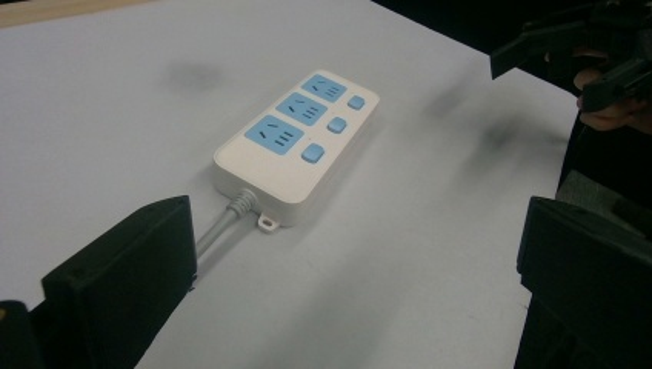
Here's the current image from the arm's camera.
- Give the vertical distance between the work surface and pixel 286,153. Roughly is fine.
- 3cm
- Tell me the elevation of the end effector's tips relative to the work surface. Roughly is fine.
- 11cm
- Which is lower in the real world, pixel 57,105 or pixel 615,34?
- Pixel 57,105
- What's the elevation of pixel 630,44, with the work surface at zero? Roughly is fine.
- 13cm
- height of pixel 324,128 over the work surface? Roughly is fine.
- 3cm
